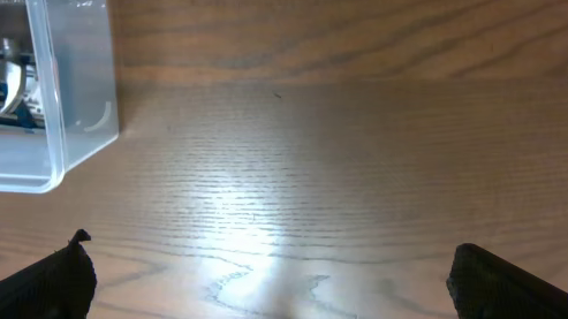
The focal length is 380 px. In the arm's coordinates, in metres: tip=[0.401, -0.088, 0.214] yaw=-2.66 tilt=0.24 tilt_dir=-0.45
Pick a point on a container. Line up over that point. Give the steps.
Container: at (77, 70)
Going straight down, the gripper lands at: (309, 117)
Gap right in the image ≈ -0.209 m
Gap up in the image ≈ 0.035 m
Image right, in the arm's axes = (cos(yaw), sin(yaw)) = (cos(-2.66), sin(-2.66)) = (-0.886, -0.463)
Image up, in the arm's axes = (-sin(yaw), cos(yaw)) = (0.463, -0.886)
Move = gap right × image right + gap up × image up = -0.209 × (-0.886, -0.463) + 0.035 × (0.463, -0.886) = (0.201, 0.066) m
Target = tip + move = (0.401, -0.088) + (0.201, 0.066) = (0.602, -0.022) m
Distance to move = √(0.201² + 0.066²) = 0.212 m
Already lined up (within 0.02 m)? 0.212 ≥ 0.02, so no
